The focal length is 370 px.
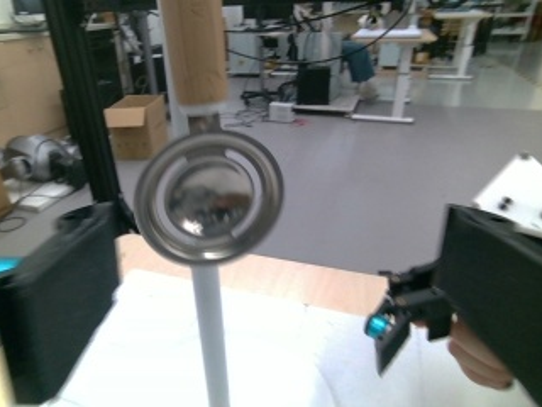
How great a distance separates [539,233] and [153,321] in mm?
386

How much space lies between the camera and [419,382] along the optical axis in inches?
14.84

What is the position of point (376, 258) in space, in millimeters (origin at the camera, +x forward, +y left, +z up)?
(1580, -439, -230)

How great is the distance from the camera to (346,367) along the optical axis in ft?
1.28

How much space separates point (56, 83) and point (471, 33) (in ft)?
16.30

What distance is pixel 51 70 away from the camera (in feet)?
8.78

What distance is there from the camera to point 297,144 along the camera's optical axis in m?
2.78

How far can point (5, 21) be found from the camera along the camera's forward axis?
8.258ft

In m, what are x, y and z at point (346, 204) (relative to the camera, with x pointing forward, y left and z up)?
(1.987, -0.393, -0.004)

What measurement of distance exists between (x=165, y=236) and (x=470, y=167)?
2.58 meters

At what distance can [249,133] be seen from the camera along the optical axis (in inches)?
118.75

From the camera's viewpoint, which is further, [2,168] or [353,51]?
[353,51]

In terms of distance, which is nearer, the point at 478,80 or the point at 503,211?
the point at 503,211

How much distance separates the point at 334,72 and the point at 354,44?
363mm

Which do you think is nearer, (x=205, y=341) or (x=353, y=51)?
(x=205, y=341)

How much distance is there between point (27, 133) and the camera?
253.1 cm

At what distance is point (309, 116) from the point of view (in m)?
3.42
